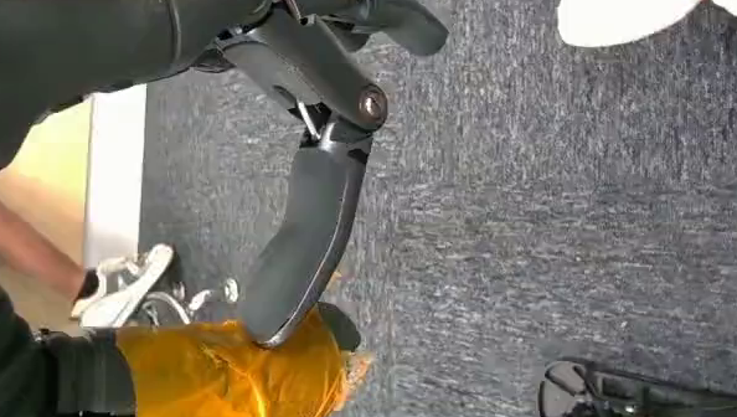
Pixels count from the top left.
Which of these is closer to the viewer: point x=58, y=161 or point x=592, y=407?
(1) point x=58, y=161
(2) point x=592, y=407
=> (2) point x=592, y=407
Which is nearest the camera out of point x=655, y=117 and point x=457, y=68?
(1) point x=457, y=68
(2) point x=655, y=117
=> (2) point x=655, y=117
How far from the camera would you say point x=532, y=197 is?
(1) 0.876 m
(2) 0.623 m
(3) 1.231 m
(4) 0.444 m
=> (2) 0.623 m
In this image, which is closer: point x=485, y=75 or point x=371, y=276?
(1) point x=485, y=75
(2) point x=371, y=276
=> (1) point x=485, y=75
